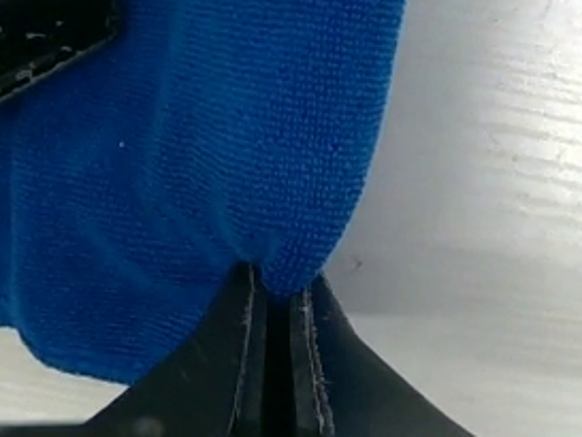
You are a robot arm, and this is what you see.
The distance between the camera and point (5, 62) comes out to 14.1 cm.
The distance from the camera to point (201, 37) is 13.8 cm.
The distance between the camera and point (169, 195) comes out to 15.1 cm.
